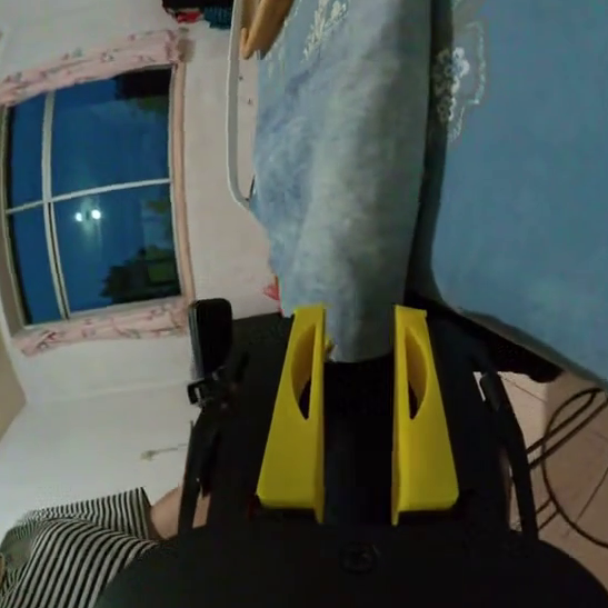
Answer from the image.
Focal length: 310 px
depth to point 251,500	0.059 m
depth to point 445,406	0.073 m
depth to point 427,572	0.037 m
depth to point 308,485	0.060 m
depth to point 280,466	0.065 m
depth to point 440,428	0.067 m
